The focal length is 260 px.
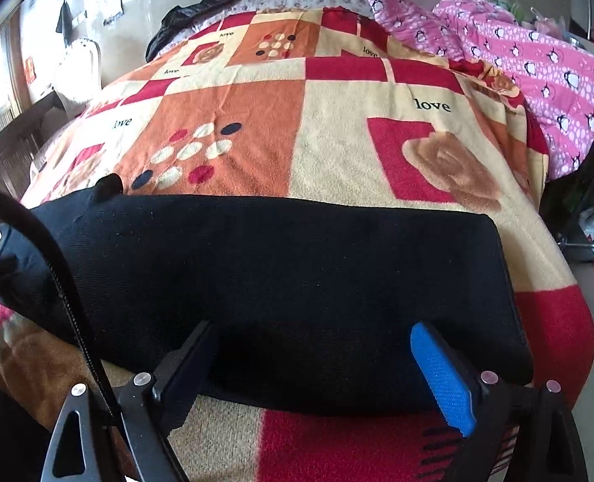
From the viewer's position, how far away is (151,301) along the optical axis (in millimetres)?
121

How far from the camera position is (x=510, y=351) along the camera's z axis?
0.271 ft

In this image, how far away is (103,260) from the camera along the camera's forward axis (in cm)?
13.7

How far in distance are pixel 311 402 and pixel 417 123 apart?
31.4 centimetres

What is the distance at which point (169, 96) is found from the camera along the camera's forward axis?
35.8cm

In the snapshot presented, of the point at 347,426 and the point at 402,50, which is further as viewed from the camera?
the point at 402,50

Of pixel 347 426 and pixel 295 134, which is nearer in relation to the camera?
pixel 347 426

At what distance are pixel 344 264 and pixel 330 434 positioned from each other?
0.08 meters

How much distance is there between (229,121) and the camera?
0.31 meters

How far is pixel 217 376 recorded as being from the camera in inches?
3.98

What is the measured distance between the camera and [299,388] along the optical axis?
0.10 m

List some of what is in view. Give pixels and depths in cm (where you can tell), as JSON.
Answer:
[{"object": "dark garment", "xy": [192, 11]}, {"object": "black cable", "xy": [59, 273]}, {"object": "patchwork blanket", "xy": [342, 140], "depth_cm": 25.3}, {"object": "pink penguin quilt", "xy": [538, 57]}]

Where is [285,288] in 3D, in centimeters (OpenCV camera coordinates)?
(-0.6, 2.3, 12.2)

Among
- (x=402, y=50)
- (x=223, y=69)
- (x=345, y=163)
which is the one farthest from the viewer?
(x=402, y=50)

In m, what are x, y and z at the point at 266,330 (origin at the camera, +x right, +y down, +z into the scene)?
(-0.014, 0.040, 0.110)

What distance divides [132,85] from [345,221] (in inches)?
33.78

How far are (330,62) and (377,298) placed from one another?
1.288ft

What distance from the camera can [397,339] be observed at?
0.334 ft
